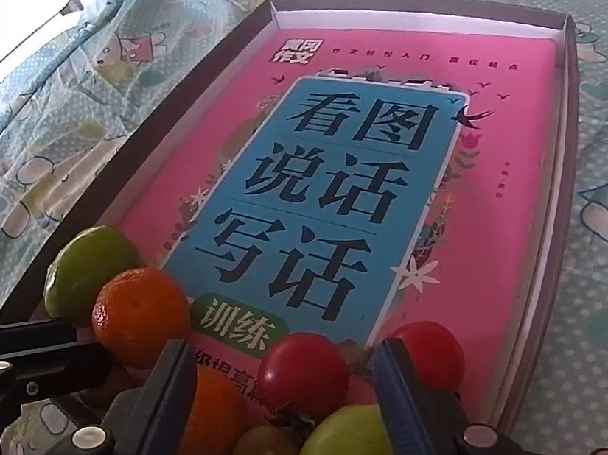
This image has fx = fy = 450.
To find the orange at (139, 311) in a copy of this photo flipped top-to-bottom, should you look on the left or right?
Left.

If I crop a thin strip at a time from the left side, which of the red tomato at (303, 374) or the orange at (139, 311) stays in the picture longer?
The red tomato.

